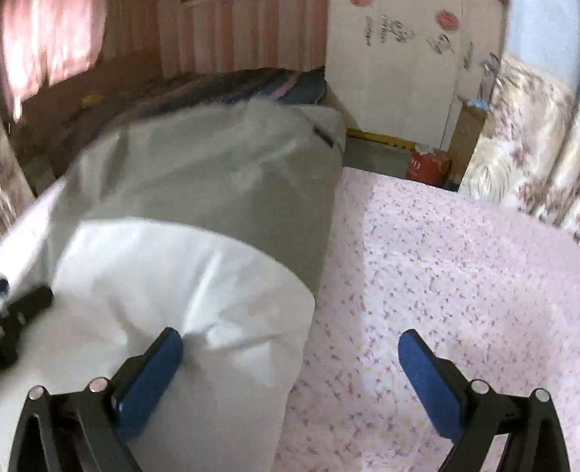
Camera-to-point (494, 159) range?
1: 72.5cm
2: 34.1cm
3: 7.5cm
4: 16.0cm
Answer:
2
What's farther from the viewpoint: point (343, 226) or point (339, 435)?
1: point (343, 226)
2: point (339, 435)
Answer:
1
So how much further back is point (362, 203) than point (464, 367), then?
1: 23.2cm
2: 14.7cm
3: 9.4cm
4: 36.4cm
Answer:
2
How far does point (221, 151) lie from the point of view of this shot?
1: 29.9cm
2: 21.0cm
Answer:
2
